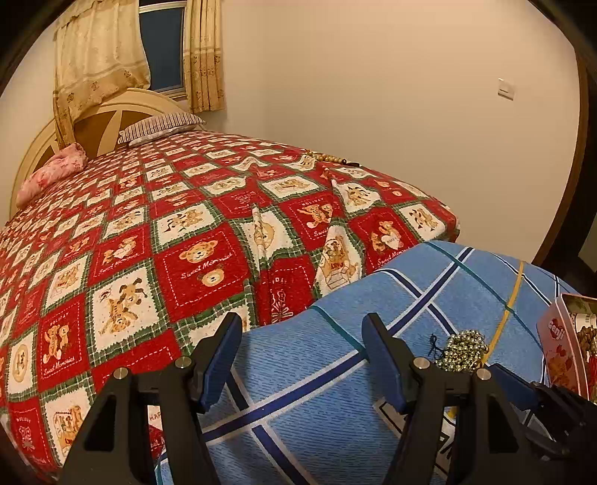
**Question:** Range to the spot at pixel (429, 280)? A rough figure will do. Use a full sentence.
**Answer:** From where the picture was taken, the spot at pixel (429, 280) is about 19 cm away.

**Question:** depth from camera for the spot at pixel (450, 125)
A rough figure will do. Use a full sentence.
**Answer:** From the viewpoint of this photo, the spot at pixel (450, 125) is 86 cm away.

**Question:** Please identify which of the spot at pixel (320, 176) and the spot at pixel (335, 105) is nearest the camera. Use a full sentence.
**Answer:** From the camera's viewpoint, the closer of the spot at pixel (320, 176) and the spot at pixel (335, 105) is the spot at pixel (320, 176).

